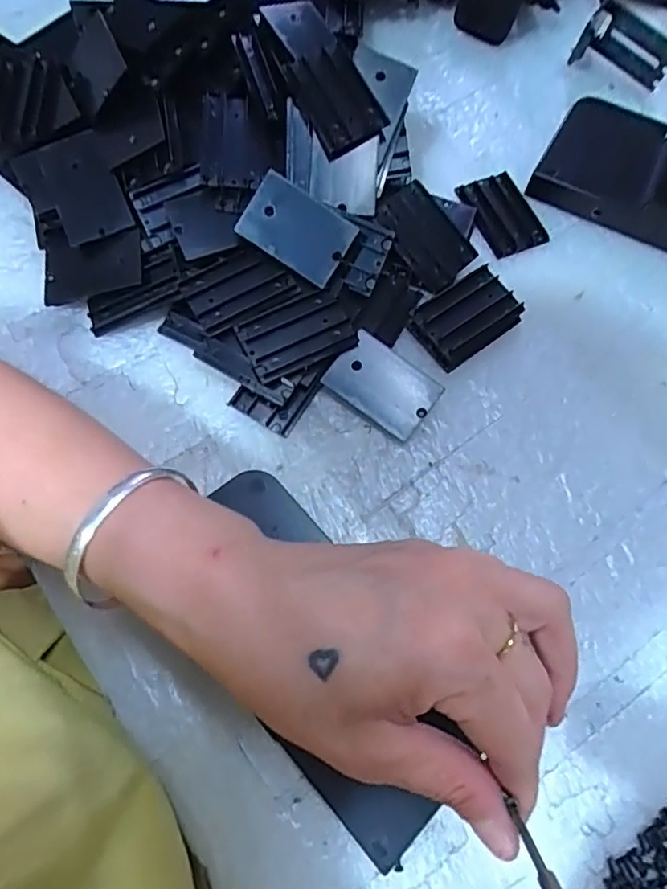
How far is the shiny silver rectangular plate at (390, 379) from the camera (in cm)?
31.1
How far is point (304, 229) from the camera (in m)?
0.306
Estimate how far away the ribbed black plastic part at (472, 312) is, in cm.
32.6
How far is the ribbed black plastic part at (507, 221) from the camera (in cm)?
35.4
